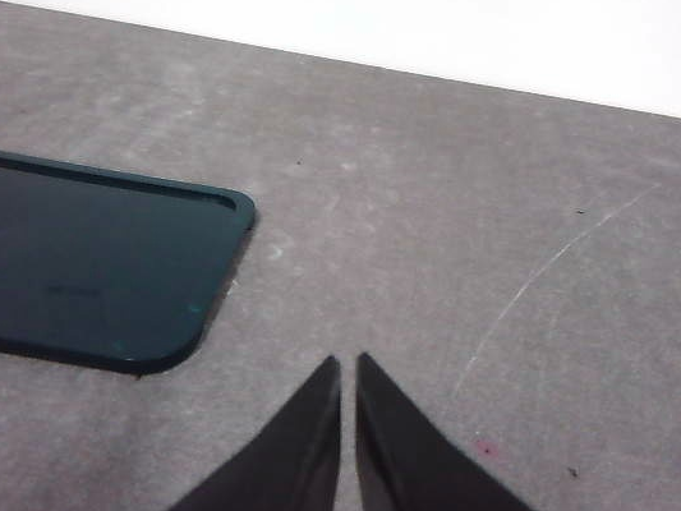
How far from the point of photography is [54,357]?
26.3cm

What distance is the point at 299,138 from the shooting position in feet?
1.621

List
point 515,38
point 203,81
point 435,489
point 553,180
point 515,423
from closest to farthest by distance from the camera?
point 435,489 → point 515,423 → point 553,180 → point 203,81 → point 515,38

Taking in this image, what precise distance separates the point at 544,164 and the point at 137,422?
1.367ft

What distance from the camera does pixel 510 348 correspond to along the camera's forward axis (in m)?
0.312

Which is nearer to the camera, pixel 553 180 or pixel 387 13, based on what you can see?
pixel 553 180

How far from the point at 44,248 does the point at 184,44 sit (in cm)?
41.4

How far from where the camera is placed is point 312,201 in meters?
0.411

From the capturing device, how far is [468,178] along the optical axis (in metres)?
0.475

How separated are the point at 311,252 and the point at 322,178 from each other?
0.099 metres

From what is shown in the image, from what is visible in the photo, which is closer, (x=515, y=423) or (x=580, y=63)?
(x=515, y=423)

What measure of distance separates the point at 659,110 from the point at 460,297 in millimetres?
494

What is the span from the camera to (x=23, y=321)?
0.275 m

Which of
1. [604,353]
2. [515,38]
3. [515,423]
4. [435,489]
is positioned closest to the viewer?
[435,489]

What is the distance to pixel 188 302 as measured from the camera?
0.983 feet

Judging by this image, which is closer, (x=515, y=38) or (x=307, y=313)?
(x=307, y=313)

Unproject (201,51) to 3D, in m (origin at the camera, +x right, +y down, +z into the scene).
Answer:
(-0.157, -0.230, 0.645)

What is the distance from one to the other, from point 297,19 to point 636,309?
1.640 feet

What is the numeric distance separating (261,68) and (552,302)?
0.422 meters

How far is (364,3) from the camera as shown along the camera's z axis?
65.1cm

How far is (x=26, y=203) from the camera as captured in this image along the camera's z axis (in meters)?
0.354

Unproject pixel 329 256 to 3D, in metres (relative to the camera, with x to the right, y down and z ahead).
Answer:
(-0.007, 0.000, 0.359)

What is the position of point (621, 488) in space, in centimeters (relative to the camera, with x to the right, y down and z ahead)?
(12.0, 9.9, 24.9)
